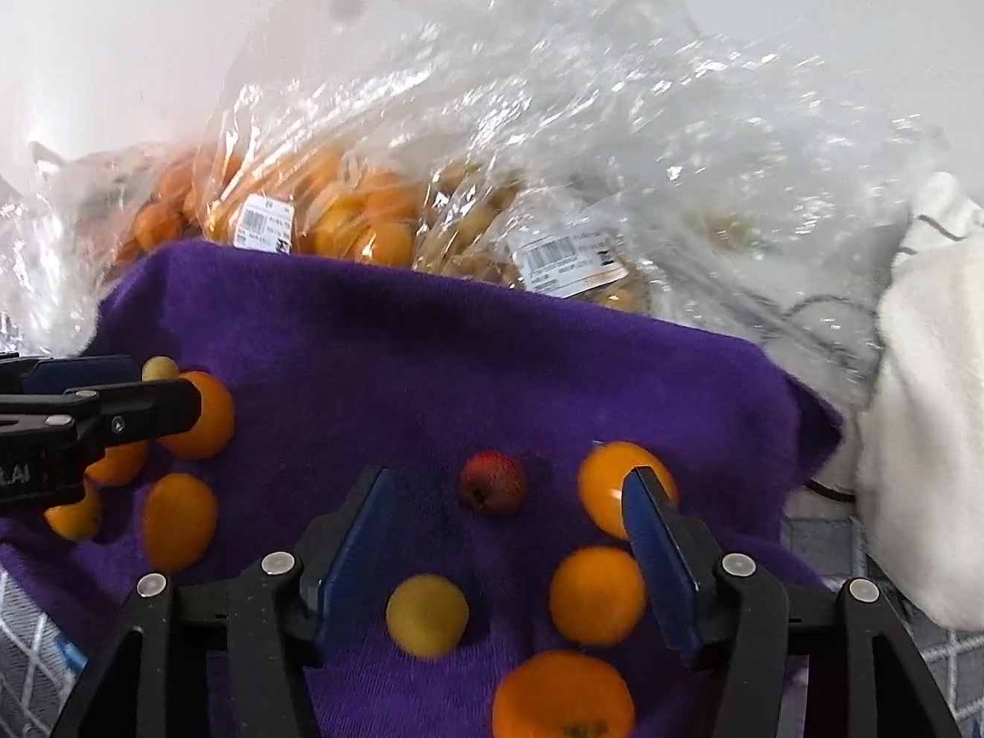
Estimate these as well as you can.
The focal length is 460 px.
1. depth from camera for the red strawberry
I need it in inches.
6 inches
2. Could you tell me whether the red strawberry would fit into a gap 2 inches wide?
yes
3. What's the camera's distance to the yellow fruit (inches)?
5 inches
